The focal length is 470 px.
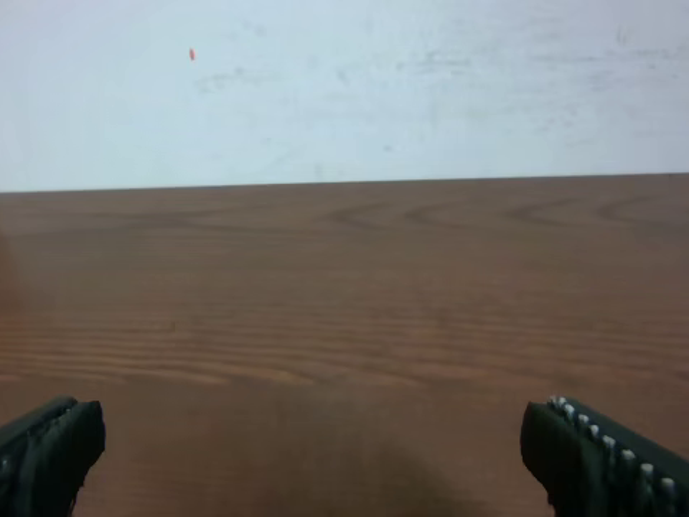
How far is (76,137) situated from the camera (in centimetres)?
59.0

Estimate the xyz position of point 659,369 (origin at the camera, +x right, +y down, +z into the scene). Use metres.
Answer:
(0.211, 0.075, 0.324)

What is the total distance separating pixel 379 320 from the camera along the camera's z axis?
0.376 meters

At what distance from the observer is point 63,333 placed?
369mm

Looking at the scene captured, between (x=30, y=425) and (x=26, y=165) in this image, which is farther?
(x=26, y=165)

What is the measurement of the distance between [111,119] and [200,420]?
44.9 centimetres

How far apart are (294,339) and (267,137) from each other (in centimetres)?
31.9

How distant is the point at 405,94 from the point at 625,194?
0.280 m

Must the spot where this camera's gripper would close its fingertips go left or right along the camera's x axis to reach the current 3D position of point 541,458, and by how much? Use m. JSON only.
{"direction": "right", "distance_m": 0.048}

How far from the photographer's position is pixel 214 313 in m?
0.388

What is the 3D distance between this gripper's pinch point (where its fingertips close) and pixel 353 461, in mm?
194

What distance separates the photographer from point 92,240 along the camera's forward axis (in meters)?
0.505

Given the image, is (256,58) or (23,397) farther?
(256,58)

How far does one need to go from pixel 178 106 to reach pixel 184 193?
109mm

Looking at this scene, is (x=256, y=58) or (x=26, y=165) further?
(x=26, y=165)

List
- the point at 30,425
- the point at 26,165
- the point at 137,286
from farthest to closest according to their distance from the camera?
the point at 26,165
the point at 137,286
the point at 30,425

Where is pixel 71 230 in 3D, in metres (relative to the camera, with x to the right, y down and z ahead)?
(-0.322, -0.033, 0.528)

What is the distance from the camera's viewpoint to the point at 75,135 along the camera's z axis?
589 millimetres

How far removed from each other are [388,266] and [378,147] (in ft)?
0.686

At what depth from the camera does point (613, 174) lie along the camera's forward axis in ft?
1.994

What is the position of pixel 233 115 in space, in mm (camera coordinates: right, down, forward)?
(-139, -178, 572)

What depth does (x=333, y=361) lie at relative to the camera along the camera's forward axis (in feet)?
1.108

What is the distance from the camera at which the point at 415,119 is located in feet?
1.880

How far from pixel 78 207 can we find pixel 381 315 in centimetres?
44.0

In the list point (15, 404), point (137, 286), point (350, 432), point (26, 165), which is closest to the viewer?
point (350, 432)

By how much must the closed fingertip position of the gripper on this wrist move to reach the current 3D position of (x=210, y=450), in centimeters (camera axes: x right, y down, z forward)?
(-7.4, 8.2, 18.1)

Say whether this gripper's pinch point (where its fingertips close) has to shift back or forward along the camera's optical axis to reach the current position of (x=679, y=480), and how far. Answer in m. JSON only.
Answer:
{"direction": "back", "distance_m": 0.029}
